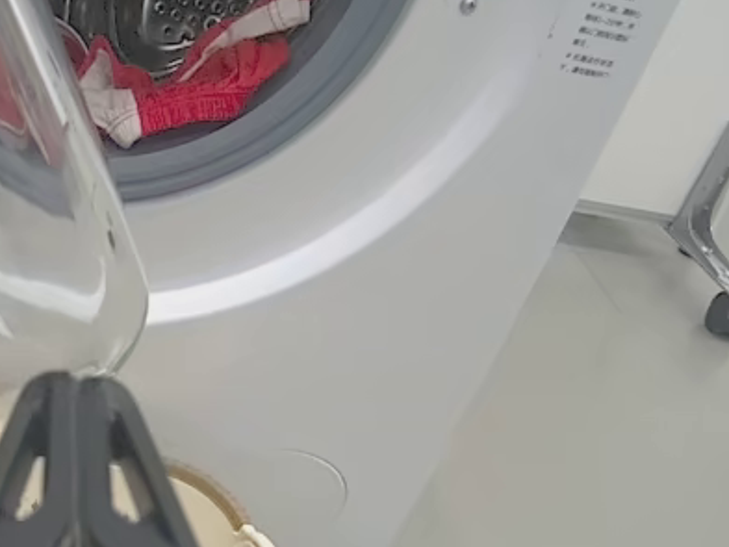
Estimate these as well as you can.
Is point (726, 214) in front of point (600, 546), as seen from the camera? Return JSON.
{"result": false}

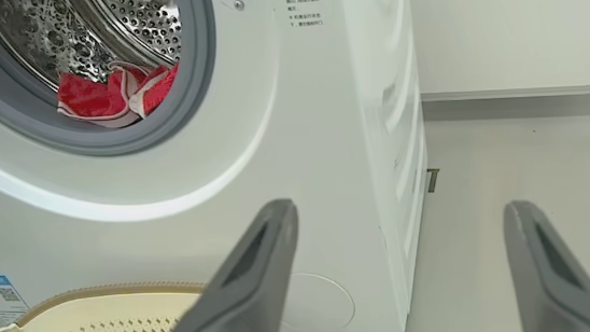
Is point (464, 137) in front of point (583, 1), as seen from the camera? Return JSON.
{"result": false}

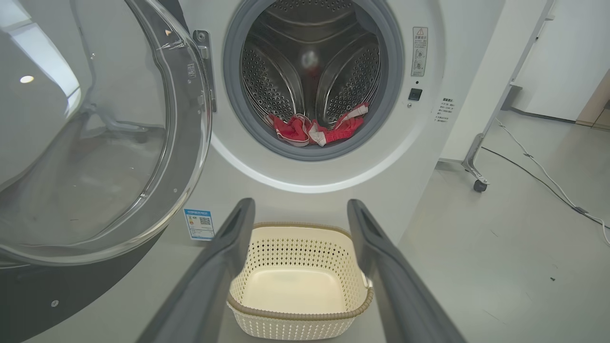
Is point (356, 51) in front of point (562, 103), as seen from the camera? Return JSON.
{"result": true}

